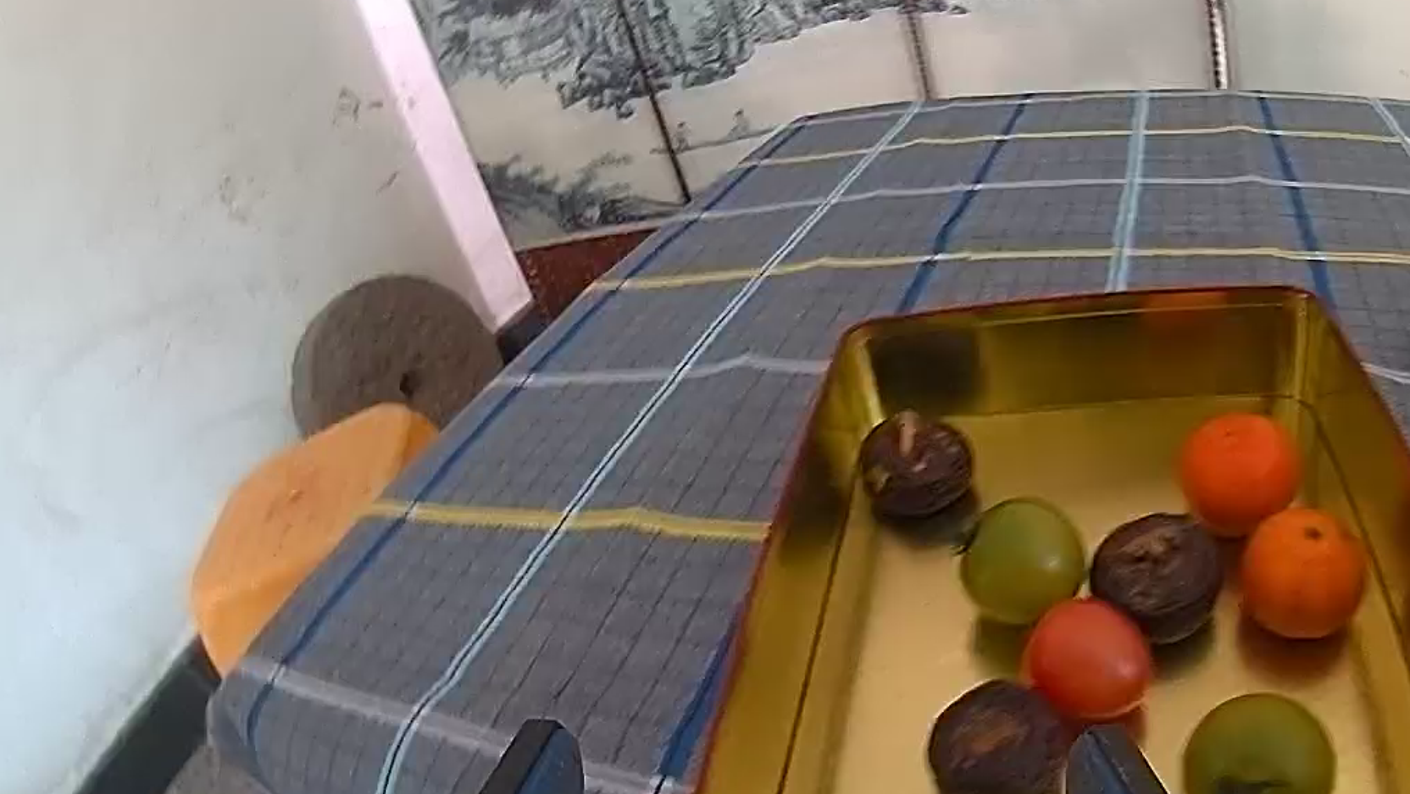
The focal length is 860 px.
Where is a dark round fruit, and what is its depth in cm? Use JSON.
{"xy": [912, 461], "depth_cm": 28.1}
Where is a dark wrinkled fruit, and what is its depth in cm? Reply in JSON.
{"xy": [997, 743], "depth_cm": 19.2}
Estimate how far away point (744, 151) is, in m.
1.394
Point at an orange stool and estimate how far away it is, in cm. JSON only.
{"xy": [279, 524], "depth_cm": 76.3}
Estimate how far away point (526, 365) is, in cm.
47.5
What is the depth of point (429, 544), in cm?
35.8
